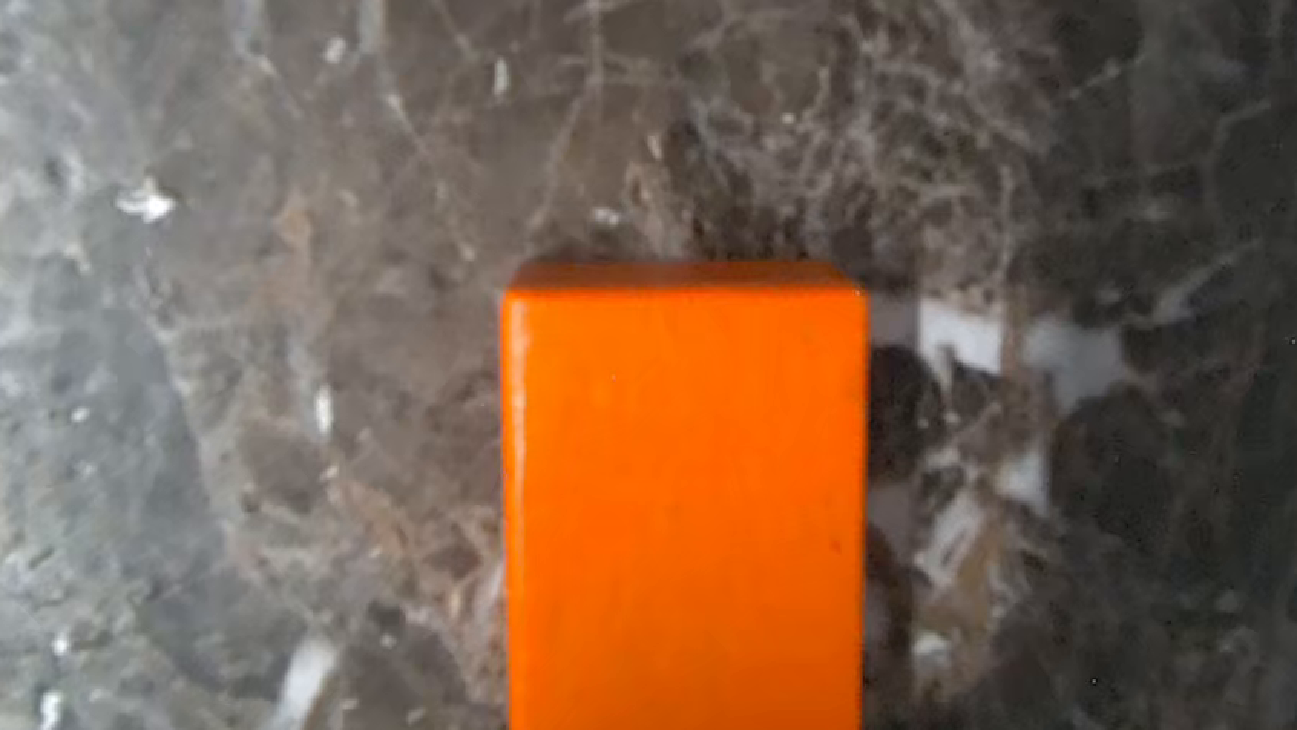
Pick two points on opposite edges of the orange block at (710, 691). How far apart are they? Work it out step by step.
Physical size ≈ 2.7 cm
Opposite edges: (509, 691), (859, 691)
Size in the image = 859 − 509 = 350 px
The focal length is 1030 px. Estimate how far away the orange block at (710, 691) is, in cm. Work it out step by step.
Distance = focal length × physical size ÷ size in the image = 1030 × 2.7 ÷ 350 = 7.9 cm
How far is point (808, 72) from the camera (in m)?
0.094
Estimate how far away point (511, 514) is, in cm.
8.0
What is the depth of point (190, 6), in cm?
8.7
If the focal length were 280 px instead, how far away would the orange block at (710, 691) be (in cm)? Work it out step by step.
Distance = focal length × physical size ÷ size in the image = 280 × 2.7 ÷ 350 = 2.2 cm
